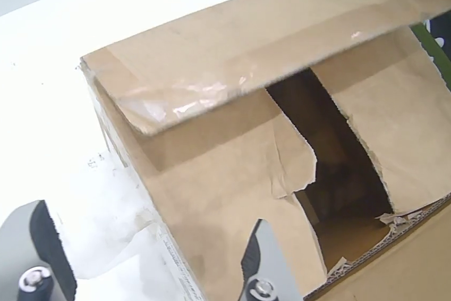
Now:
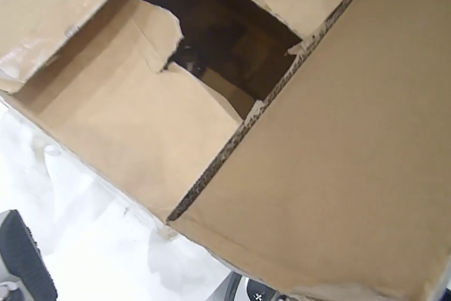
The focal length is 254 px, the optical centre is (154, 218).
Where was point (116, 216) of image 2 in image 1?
[154, 267]
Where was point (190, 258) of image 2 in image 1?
out of view
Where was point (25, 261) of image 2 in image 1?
on the gripper
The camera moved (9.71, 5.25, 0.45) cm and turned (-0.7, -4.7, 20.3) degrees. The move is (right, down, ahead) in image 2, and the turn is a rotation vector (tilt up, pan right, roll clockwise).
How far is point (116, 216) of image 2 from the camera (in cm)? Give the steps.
Match in image 1: (154, 267)
Lens distortion: small
Without the rotation = (154, 267) rotated by (0.7, 4.7, -20.3) degrees = (191, 257)
Shift in x = 191 - 116 = 75 px
Pixels from centre = 191 - 154 = 37 px
Depth = (focal length * move right - pixels from centre * move ahead) / shift = (254 * 9.71 - 37 * 0.45) / 75 = (2466.34 - 16.65) / 75 = 2449.69 / 75 = 32.7 cm
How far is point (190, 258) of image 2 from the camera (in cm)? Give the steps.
Match in image 1: out of view, so can't triangulate
Depth by eye: about 31.0 cm
